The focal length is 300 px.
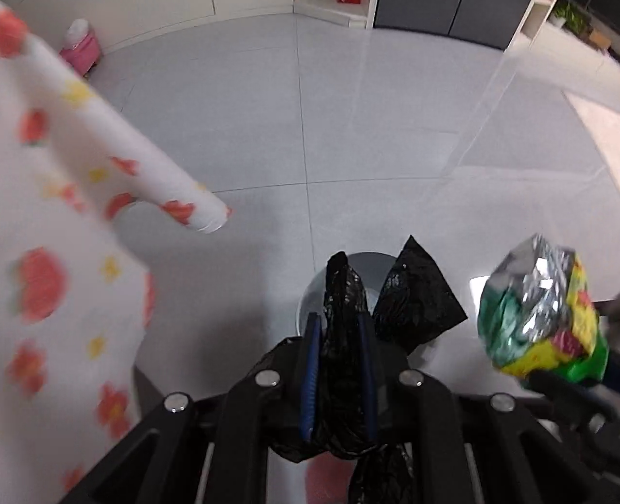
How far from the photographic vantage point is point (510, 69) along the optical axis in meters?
1.123

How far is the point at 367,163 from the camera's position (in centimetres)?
84.5

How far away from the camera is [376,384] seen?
7.1 cm

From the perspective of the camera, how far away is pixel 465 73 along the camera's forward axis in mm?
1058

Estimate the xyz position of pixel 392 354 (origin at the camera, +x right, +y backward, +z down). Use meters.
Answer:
(0.026, -0.089, 0.033)

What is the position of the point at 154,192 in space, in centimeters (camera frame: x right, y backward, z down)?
(-16.1, -27.3, -6.0)

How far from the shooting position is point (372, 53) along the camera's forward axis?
3.539ft

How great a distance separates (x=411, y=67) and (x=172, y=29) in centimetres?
131.4

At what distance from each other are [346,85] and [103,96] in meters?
1.145

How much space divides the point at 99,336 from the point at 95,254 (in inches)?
2.63

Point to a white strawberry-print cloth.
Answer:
(23, 225)

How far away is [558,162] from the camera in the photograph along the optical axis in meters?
0.887

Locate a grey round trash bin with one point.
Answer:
[311,294]

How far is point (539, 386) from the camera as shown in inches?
3.67

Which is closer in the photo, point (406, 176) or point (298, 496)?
point (298, 496)

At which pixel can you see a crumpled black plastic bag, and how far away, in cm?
[344, 303], 11.3 cm

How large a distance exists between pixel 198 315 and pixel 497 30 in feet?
6.337

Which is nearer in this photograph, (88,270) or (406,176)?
(88,270)

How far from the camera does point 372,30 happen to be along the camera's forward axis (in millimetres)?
1168

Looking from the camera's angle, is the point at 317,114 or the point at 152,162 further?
the point at 317,114
